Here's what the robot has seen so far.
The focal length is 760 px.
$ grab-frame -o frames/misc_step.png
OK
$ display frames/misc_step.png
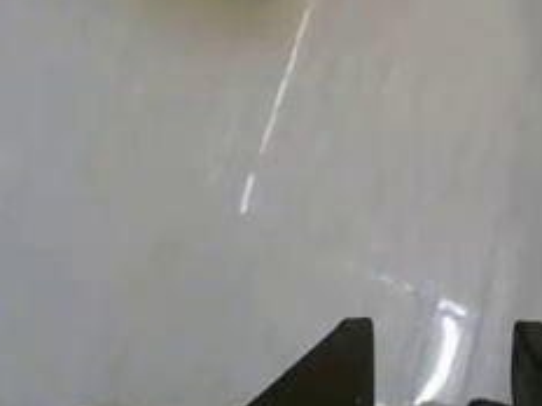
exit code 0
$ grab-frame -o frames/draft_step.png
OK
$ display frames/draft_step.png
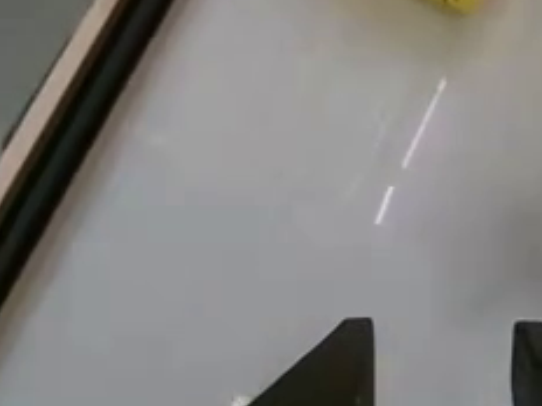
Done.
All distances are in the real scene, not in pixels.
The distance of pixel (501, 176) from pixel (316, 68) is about 121 mm.
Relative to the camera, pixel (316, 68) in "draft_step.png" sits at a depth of 434 mm.
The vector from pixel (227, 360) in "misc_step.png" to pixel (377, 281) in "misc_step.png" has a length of 87 mm.
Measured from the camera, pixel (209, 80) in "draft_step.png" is 440 mm away.
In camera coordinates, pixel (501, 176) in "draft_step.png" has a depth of 404 mm.
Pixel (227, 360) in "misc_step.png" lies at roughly 385 mm from the camera.
